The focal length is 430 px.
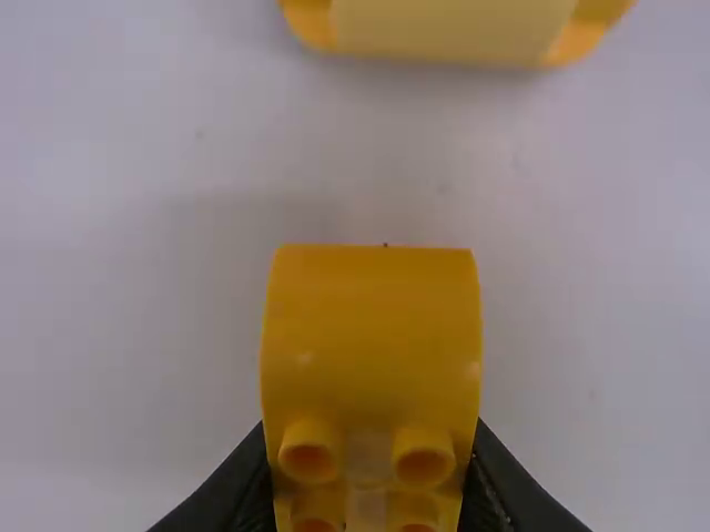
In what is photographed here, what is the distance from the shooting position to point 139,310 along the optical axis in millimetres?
109

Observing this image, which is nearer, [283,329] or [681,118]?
[283,329]

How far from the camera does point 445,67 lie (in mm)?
88

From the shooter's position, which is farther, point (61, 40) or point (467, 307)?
point (61, 40)

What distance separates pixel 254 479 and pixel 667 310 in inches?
3.80

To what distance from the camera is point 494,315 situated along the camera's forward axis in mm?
103

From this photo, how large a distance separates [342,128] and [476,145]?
0.095ft

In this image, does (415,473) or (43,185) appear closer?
(415,473)

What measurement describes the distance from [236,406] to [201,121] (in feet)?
0.237

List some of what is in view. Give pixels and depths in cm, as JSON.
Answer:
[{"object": "yellow curved block", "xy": [371, 345], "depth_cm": 6.6}]

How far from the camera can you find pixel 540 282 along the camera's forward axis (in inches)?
3.93

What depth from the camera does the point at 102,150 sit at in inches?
3.84

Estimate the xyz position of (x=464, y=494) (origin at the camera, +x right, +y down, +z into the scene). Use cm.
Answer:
(1.6, 3.7, 7.1)

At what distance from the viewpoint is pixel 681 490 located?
0.114m

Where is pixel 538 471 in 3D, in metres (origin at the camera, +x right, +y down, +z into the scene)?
(0.047, 0.054, 0.115)

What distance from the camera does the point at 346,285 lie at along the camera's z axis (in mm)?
70

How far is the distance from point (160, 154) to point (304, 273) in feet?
0.170

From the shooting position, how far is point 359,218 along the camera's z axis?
0.323ft
